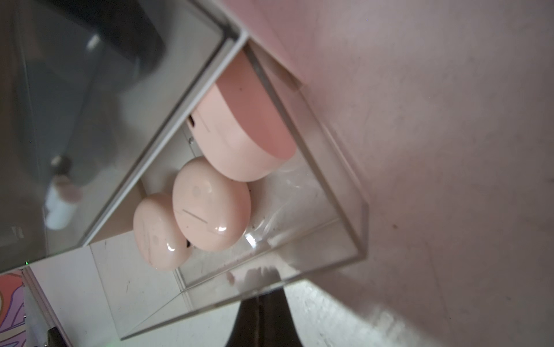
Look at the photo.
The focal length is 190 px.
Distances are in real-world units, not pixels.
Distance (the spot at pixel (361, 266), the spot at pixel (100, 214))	13.0 cm
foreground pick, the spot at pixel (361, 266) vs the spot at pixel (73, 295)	the spot at pixel (361, 266)
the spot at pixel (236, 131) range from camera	6.5 cm
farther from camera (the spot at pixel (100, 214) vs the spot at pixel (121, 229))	the spot at pixel (121, 229)
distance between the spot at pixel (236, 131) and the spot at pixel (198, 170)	3.7 cm
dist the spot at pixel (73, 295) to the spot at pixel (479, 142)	46.8 cm
